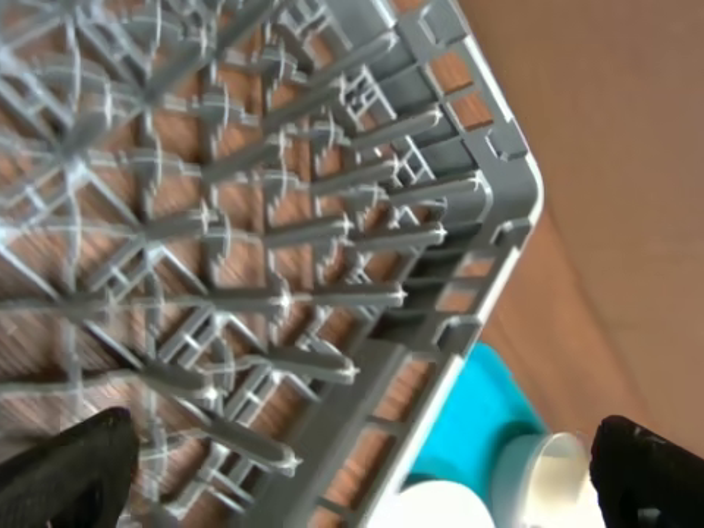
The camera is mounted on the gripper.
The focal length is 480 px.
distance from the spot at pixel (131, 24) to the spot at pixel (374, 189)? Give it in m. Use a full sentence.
Measured in 3D, the distance from the spot at pixel (131, 24) to the spot at pixel (374, 189) is 0.176 metres.
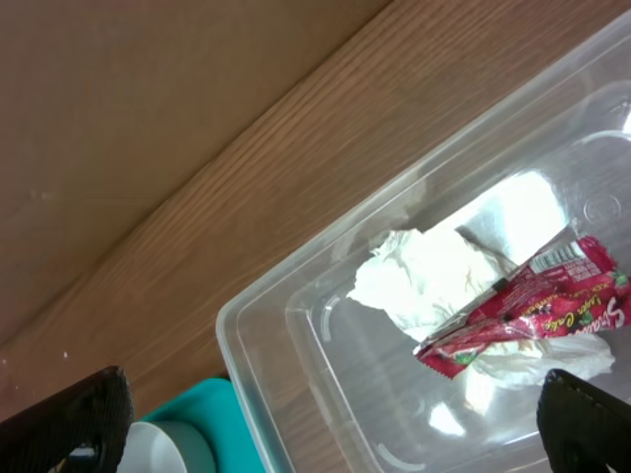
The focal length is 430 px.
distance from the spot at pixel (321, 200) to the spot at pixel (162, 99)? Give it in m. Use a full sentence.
Measured in 3D, the distance from the spot at pixel (321, 200) to the spot at pixel (162, 99) is 0.158 metres.
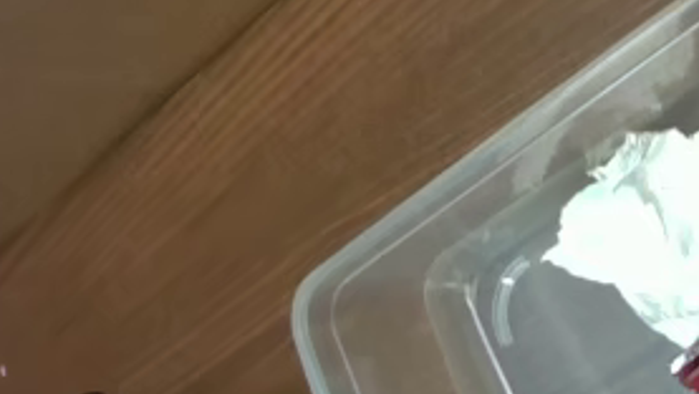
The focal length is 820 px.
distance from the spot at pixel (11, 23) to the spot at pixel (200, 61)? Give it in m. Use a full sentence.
Measured in 3D, the distance from the spot at pixel (11, 23) to the spot at pixel (200, 61) is 0.113 metres.
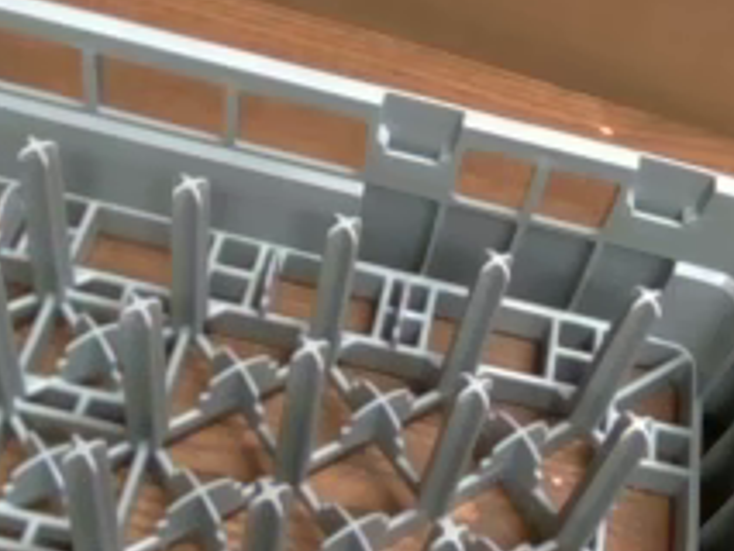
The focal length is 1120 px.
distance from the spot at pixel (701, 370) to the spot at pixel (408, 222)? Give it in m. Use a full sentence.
Measured in 3D, the distance from the spot at pixel (701, 370) to the spot at pixel (408, 222) is 0.135 metres.
